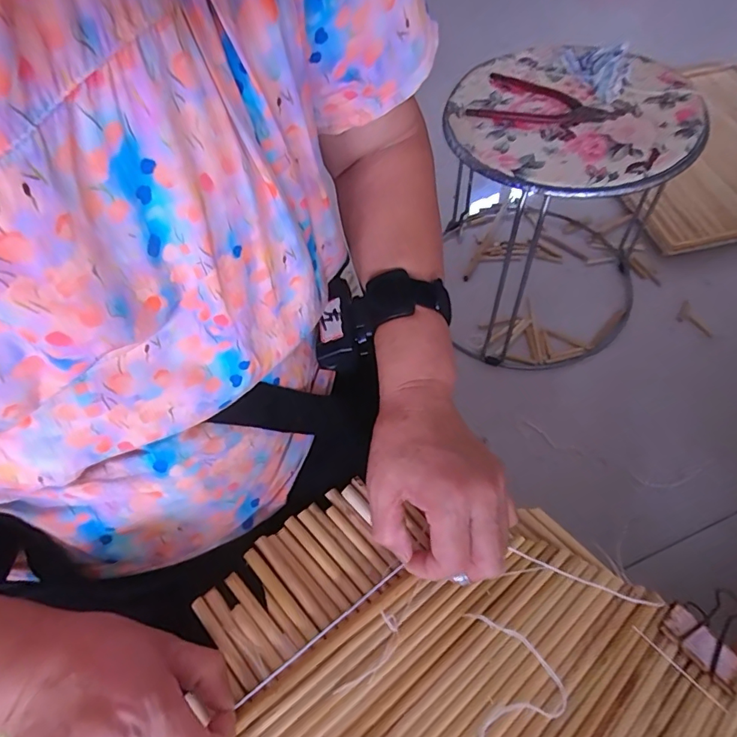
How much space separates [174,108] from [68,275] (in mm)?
76

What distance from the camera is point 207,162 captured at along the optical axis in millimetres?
200

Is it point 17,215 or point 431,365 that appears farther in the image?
point 431,365

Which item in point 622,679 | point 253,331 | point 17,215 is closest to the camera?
point 17,215

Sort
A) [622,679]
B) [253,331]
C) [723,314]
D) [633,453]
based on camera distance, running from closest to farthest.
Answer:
[253,331] < [622,679] < [633,453] < [723,314]

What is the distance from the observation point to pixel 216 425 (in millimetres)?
293

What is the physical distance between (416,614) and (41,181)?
30.0 centimetres

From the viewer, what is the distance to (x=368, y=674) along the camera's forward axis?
0.925ft

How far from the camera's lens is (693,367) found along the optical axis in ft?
2.401

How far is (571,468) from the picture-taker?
661 mm

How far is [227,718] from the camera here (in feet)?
0.817

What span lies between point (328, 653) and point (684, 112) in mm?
658

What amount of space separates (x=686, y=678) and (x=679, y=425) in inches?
18.78

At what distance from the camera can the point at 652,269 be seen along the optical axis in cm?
82.3

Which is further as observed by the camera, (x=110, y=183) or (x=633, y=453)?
(x=633, y=453)

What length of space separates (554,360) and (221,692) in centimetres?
64.5

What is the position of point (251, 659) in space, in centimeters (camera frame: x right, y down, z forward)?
(-7.2, 17.9, 29.1)

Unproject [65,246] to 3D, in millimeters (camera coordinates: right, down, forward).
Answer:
(-111, -44, 172)

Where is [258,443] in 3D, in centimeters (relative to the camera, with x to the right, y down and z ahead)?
(-7.4, 5.1, 32.0)

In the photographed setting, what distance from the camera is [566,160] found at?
0.511m

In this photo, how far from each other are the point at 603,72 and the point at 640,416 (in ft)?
1.527

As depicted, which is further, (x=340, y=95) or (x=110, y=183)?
(x=340, y=95)

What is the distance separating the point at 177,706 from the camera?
0.745ft
